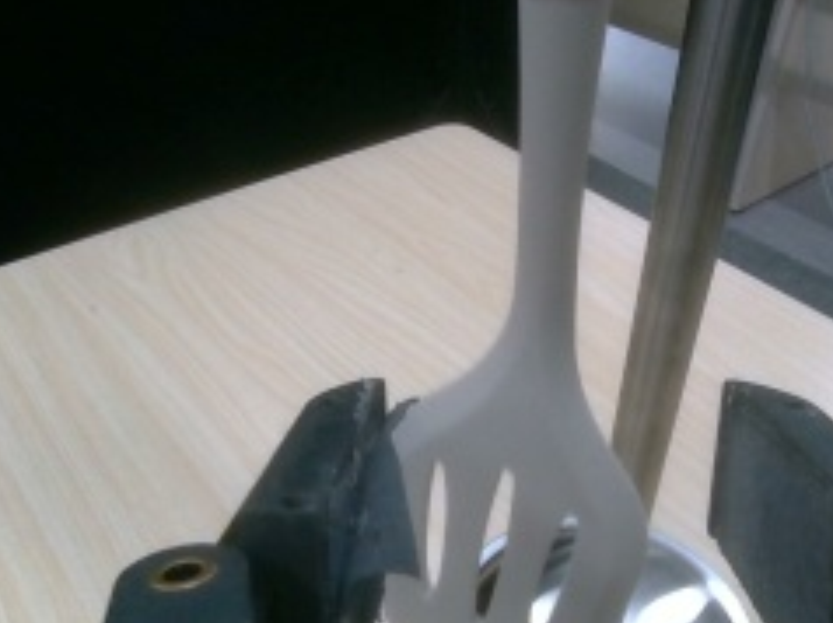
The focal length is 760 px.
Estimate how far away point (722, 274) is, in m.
0.59
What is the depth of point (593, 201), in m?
0.66
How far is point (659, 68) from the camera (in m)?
2.89
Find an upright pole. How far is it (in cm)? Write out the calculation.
Position in the image: (680, 229)
Opposite edges: (652, 223), (717, 238)
Size in pixels = sqrt((717 - 652)^2 + (238 - 223)^2) = 67 px
Physical size ≈ 1.7 cm
Distance = focal length * physical size / size in pixels = 760 * 1.7 / 67 = 19.3 cm
